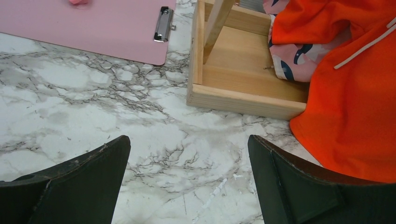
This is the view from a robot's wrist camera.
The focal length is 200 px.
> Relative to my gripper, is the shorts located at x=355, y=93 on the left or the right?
right
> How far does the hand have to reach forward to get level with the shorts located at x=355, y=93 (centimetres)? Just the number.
17.9
